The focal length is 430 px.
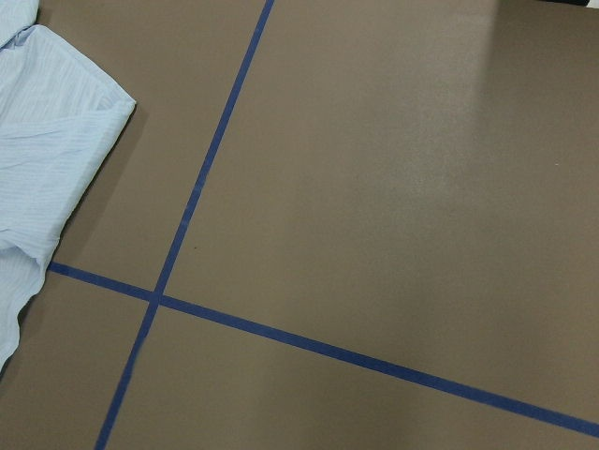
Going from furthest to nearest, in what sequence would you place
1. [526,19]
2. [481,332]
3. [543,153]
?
[526,19] → [543,153] → [481,332]

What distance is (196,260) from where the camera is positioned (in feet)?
1.386

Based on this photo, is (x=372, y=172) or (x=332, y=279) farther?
(x=372, y=172)

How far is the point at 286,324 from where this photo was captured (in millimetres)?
391

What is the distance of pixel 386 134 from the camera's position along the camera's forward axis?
43.2 centimetres

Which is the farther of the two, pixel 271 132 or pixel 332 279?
pixel 271 132

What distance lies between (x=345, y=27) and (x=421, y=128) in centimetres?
14.9

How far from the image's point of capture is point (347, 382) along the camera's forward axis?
36.9cm

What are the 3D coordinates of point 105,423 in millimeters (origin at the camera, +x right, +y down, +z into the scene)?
(-176, 179, 388)

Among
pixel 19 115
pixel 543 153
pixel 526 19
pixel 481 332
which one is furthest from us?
pixel 19 115

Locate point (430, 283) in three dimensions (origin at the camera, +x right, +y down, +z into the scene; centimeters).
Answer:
(11.6, 5.3, 38.4)

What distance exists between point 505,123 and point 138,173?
377mm

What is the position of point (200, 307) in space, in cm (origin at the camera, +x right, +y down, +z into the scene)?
(-9.4, 7.9, 40.7)

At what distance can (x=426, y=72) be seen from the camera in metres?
0.447

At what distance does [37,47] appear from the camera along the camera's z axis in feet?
1.750

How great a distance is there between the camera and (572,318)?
359 millimetres

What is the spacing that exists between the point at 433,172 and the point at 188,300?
10.38 inches

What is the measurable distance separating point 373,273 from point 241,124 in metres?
0.210

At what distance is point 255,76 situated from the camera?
0.476 m

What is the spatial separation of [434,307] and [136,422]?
0.283 metres

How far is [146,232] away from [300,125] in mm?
192

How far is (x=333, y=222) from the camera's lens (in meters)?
0.413

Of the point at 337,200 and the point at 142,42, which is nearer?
the point at 337,200
